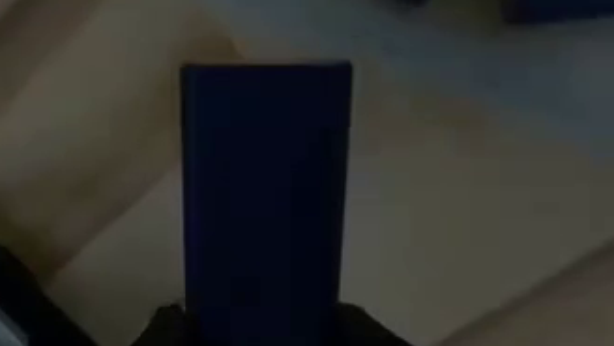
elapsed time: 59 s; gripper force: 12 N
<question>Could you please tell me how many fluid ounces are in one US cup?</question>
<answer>There are 8 US fluid ounces in one US cup.</answer>
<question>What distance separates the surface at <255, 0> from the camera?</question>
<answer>Depth: 0.16 m.</answer>
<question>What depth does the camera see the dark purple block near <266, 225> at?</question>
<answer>0.09 m, roughly.</answer>
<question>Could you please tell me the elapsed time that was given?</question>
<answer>59 s</answer>
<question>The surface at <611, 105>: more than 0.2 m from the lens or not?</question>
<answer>No.</answer>
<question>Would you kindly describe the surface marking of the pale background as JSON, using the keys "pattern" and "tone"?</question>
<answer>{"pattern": "blurry diagonal bands", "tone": "muted brown and grey"}</answer>
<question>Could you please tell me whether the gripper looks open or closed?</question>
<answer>Partly open, around an object</answer>
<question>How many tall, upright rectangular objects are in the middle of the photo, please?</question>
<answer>There is one tall rectangular object in the middle.</answer>
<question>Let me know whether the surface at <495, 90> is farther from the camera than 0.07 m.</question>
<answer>Yes.</answer>
